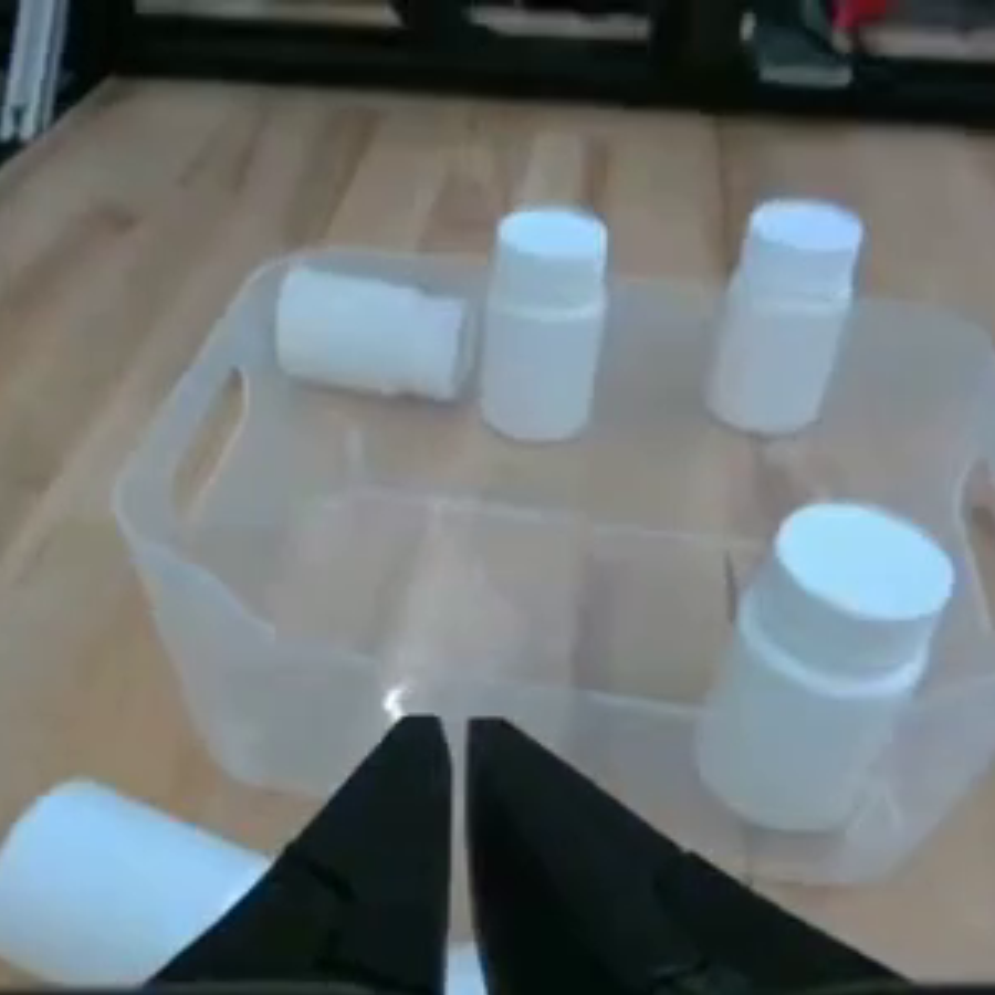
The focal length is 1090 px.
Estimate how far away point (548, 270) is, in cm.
33.9
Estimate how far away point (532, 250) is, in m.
0.340
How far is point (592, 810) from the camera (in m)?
0.084
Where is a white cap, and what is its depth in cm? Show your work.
Pixel: (857, 578)
Endpoints: (772, 559), (936, 621)
Size in the image = √((936 - 772)² + (621 - 559)²) = 175 px
True size ≈ 3.3 cm
Depth = focal length · true size / size in the image = 1090 · 3.3 / 175 = 20.6 cm
